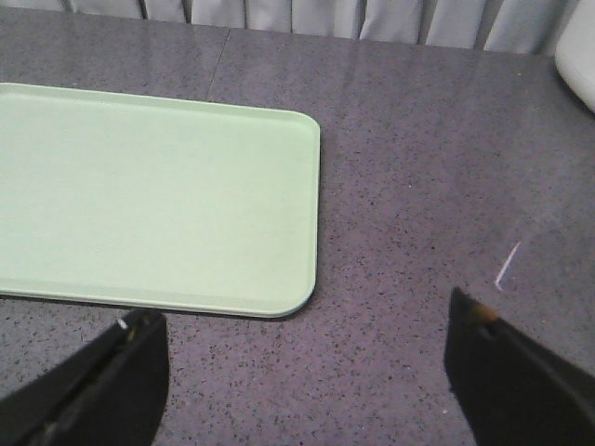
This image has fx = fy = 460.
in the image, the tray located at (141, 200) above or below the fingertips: Above.
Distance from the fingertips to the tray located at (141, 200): 32.2 centimeters.
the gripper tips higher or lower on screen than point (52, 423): Higher.
